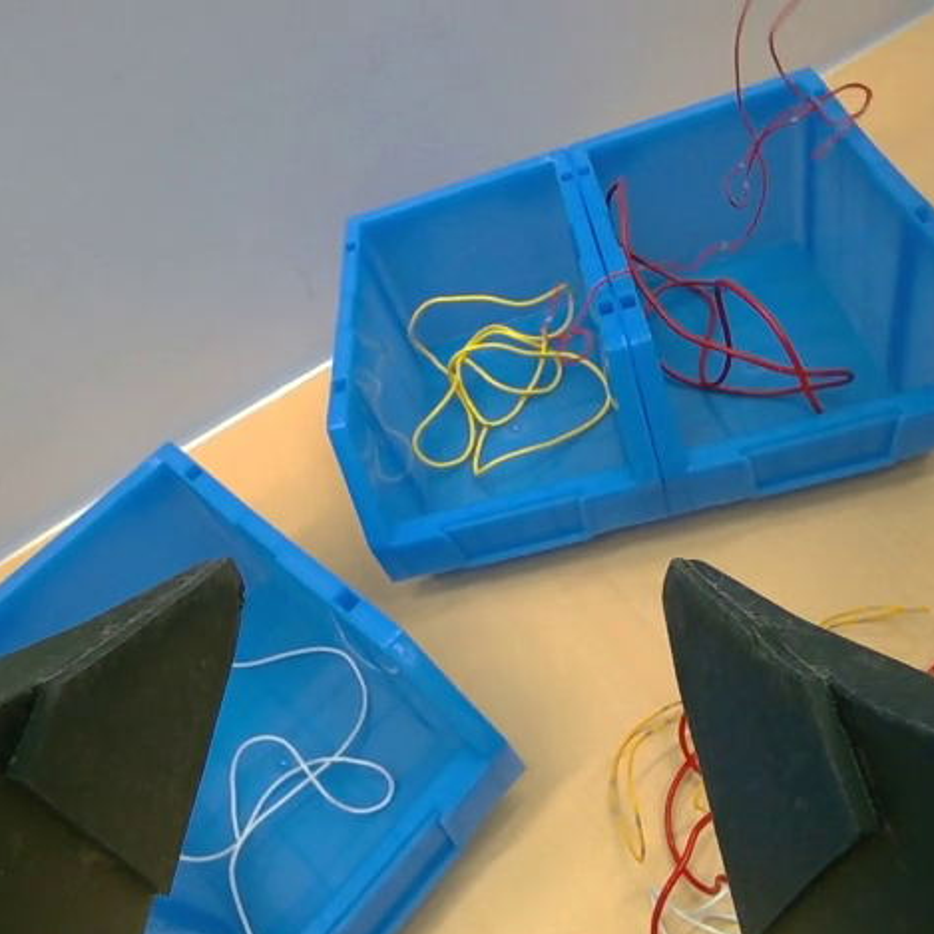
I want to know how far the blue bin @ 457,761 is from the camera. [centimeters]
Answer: 31.2
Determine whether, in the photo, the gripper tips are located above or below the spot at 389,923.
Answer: above
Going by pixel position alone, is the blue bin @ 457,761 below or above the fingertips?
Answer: below
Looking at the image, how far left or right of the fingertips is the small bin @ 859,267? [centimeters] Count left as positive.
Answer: -21.7
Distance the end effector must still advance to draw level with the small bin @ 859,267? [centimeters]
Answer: 28.4
